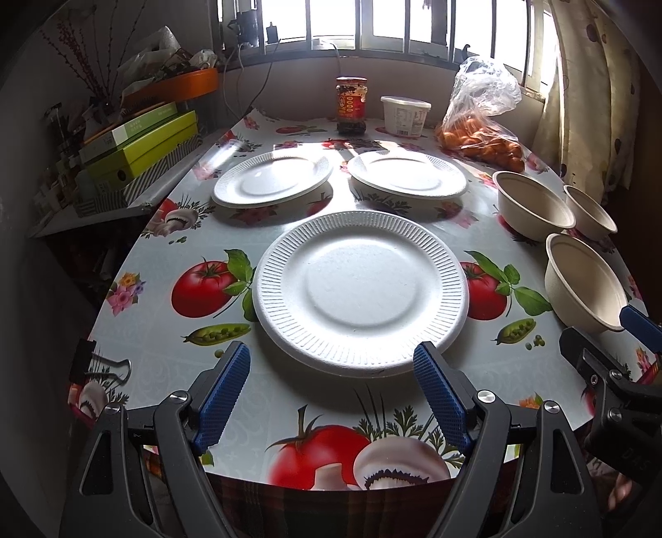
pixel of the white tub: (404,116)
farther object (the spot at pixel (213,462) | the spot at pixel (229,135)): the spot at pixel (229,135)
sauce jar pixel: (350,106)
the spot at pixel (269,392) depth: 14.9 cm
